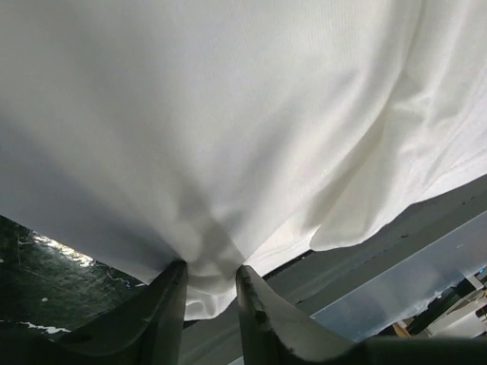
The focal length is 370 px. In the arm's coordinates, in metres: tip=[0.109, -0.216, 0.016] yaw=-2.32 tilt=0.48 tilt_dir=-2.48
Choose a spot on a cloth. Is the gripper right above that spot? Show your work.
Cloth: pixel (219, 130)
Going straight down, the gripper lands at: (208, 272)
Gap right in the picture ~ 0.004 m
Gap up in the picture ~ 0.069 m
Picture right, in the arm's axes = (cos(yaw), sin(yaw)) = (cos(-2.32), sin(-2.32)) = (-0.681, -0.732)
Picture up, in the arm's axes = (-sin(yaw), cos(yaw)) = (0.732, -0.681)
Move = gap right * picture right + gap up * picture up = 0.004 * (-0.681, -0.732) + 0.069 * (0.732, -0.681) = (0.048, -0.050) m
Goal = tip + move = (0.109, -0.216) + (0.048, -0.050) = (0.157, -0.266) m
Length of the move = sqrt(0.048**2 + (-0.050)**2) = 0.069 m
Lined up (within 0.02 m)? 0.069 >= 0.02, so no
